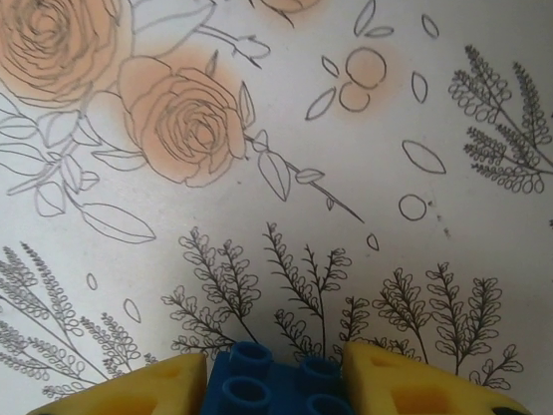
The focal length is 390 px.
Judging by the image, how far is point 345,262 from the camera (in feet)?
0.304

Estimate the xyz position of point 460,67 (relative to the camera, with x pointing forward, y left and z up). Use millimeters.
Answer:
(83, -39, 29)

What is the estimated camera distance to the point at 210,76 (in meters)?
0.089

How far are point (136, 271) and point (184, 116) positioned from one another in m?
0.041

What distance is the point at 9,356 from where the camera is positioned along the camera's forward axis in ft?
0.354

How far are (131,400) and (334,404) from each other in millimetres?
39

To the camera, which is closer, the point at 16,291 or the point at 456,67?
the point at 456,67

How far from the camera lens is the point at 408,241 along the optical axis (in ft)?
0.296

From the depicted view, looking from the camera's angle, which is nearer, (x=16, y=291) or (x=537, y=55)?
(x=537, y=55)

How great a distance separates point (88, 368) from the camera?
0.346ft

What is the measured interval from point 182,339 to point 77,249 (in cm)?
3.6

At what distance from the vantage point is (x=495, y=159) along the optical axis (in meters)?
0.085

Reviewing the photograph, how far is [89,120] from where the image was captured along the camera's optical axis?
93 mm

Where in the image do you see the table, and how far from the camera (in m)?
(392, 129), 0.086 m

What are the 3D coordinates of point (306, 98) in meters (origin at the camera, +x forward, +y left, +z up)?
(0.087, -0.007, 0.024)

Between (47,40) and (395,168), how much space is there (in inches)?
3.41

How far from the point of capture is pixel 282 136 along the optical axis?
89 millimetres
